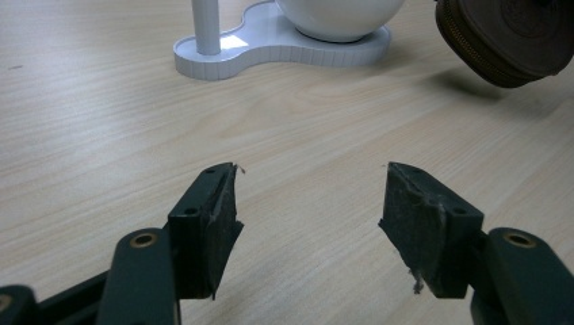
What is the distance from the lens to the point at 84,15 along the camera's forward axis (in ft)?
0.997

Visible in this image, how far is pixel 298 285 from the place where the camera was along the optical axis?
0.121m

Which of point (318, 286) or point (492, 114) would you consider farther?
point (492, 114)

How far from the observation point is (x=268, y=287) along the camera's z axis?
11.9 cm

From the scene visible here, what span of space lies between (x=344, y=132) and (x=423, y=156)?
5.4 centimetres

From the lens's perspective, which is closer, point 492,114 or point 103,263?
point 103,263

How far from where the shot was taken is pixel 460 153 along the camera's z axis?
200mm

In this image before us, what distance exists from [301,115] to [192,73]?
0.311ft

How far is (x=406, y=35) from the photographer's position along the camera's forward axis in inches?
14.56

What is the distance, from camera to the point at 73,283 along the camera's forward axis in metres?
0.112

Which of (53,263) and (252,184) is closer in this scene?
(53,263)

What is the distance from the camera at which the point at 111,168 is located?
156mm

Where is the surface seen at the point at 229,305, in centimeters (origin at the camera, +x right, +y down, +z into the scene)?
(-2.2, 5.5, 11.2)

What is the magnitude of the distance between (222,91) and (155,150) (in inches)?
3.07

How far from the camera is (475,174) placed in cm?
18.6

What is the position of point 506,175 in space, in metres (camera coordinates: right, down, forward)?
(0.142, 0.008, 0.189)

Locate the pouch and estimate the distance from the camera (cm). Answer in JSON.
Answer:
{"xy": [511, 34], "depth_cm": 22.0}

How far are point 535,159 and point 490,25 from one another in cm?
10.4
